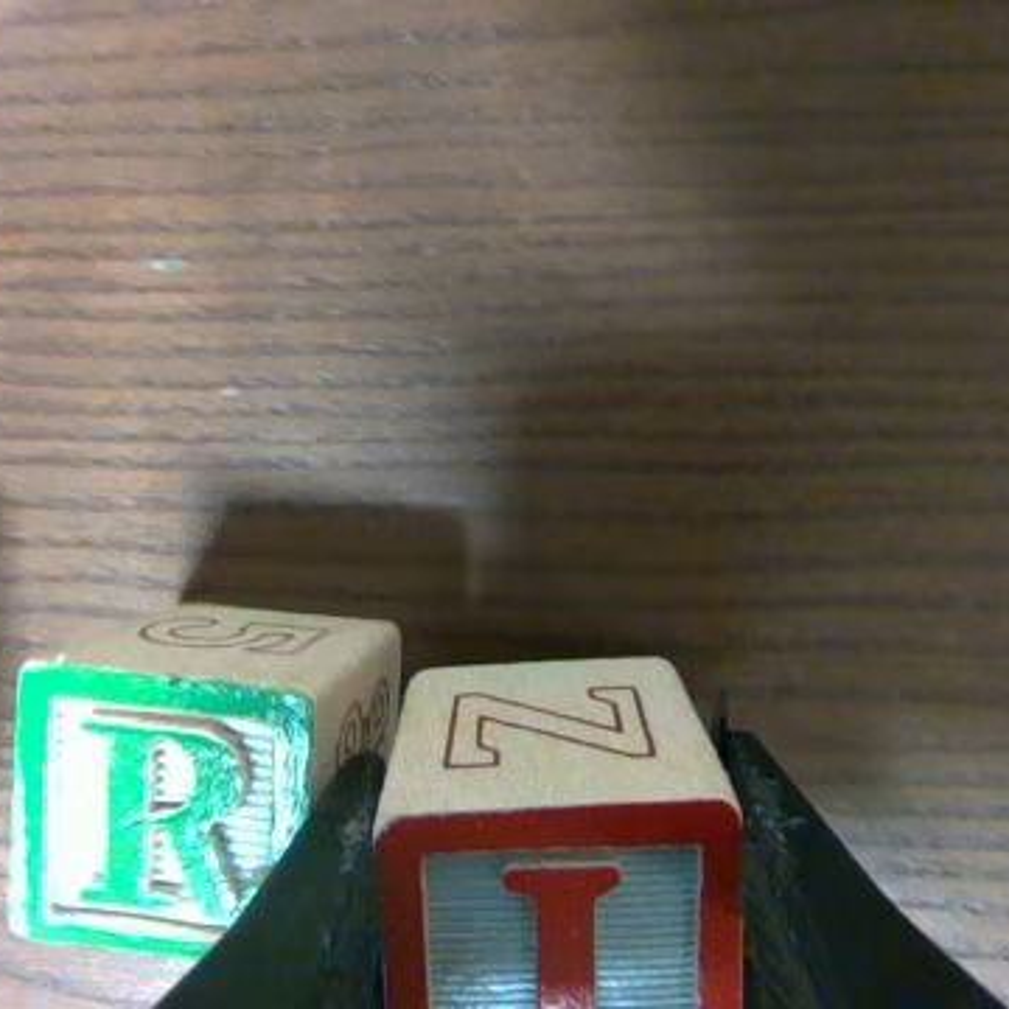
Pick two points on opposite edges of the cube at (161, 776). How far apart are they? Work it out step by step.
Actual span ≈ 2.9 cm
Edge pixels: (17, 764), (319, 791)
Apparent span = √((319 − 17)² + (791 − 764)²) = 303 px
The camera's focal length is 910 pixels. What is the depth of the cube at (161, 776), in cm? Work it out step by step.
Distance = focal length × actual span ÷ apparent span = 910 × 2.9 ÷ 303 = 8.7 cm
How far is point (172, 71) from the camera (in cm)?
11.1
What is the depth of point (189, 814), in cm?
8.5
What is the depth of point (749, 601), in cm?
10.7
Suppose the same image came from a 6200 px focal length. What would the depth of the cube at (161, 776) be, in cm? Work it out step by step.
Distance = focal length × actual span ÷ apparent span = 6200 × 2.9 ÷ 303 = 59.3 cm
